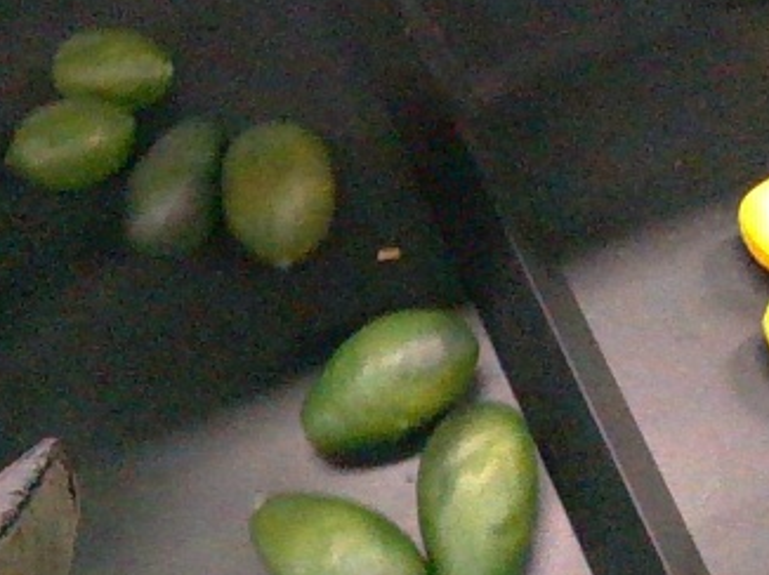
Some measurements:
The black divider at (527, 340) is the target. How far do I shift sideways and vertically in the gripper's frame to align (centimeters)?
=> right by 7.6 centimeters / down by 21.2 centimeters
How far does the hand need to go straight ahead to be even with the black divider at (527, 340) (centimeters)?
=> around 32.2 centimeters
